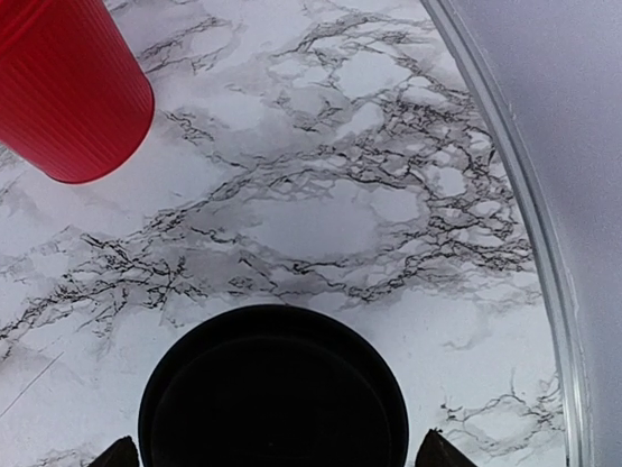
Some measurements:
As the camera sees it, on which side, right or left, is the red cup @ (43, 73) free to be touched without a sideways swipe also catching the black cup @ (275, 420)?
left
If I want a cropped picture showing the red cup @ (43, 73) without the black cup @ (275, 420), should I cut from the right or left side?
right
